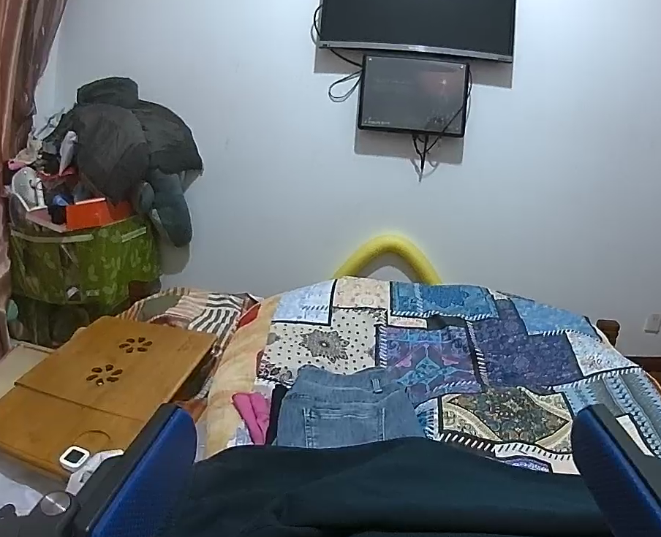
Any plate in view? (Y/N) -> N.
Which is further into the scene, the surface at column 409, row 334 or the surface at column 458, row 248? -> The surface at column 458, row 248 is further away.
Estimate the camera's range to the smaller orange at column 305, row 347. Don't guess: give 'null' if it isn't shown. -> null
How far from the camera would you say the quilt at column 528, row 366 is? Don't guess: give 'null' if it isn't shown. -> About 2.6 ft from the camera.
is the surface at column 36, row 116 closer than 4 ft to the camera
(Y/N) -> N.
Give a pixel on a wooden lap tray, and its distance along the optical axis in feet. Don't guess: give 'null' if it isn't shown. -> column 104, row 381, 2.5 ft
